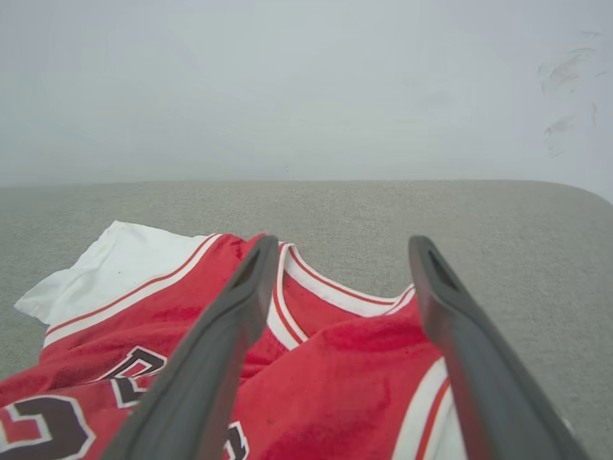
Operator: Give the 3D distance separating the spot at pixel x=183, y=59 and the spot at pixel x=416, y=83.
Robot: About 377 millimeters.
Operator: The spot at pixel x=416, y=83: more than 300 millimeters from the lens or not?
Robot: Yes.
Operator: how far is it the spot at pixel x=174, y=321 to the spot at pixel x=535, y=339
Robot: About 272 millimeters.
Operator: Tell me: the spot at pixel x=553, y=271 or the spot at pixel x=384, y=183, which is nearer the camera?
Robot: The spot at pixel x=553, y=271.
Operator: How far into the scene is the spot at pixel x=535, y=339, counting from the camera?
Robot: About 230 millimeters.
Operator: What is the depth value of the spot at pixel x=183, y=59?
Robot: About 543 millimeters.
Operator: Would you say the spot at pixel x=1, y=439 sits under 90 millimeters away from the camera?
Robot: No.
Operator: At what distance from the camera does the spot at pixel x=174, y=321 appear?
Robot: About 260 millimeters.
